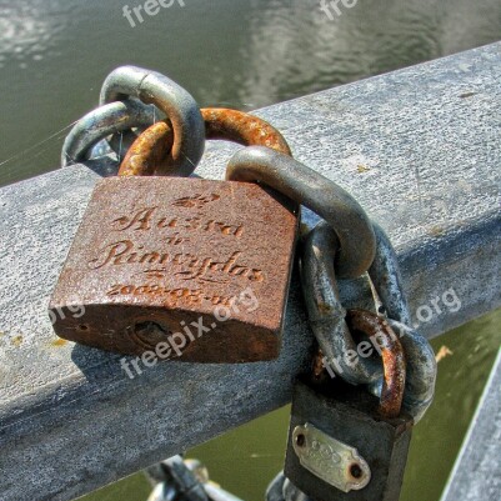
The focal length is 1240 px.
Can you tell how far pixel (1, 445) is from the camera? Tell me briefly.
Around 11.9 inches.
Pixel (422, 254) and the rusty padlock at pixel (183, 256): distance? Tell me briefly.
It comes to 2.7 inches.
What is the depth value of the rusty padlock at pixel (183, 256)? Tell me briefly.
Its depth is about 12.8 inches.
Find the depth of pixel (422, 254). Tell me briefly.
Around 13.5 inches.
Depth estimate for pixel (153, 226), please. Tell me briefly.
Estimated at 13.0 inches.
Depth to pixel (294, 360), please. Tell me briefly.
Pixel (294, 360) sits about 13.4 inches away.
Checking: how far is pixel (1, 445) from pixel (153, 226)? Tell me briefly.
My estimate is 2.9 inches.
